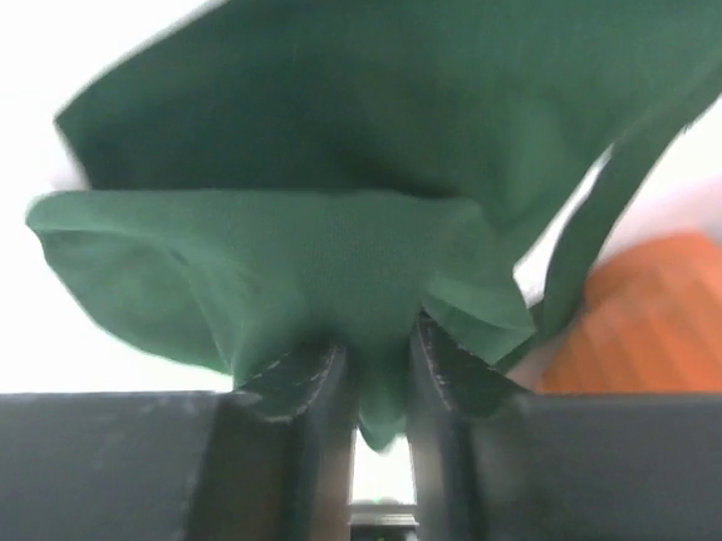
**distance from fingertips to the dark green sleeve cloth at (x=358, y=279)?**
16 millimeters.

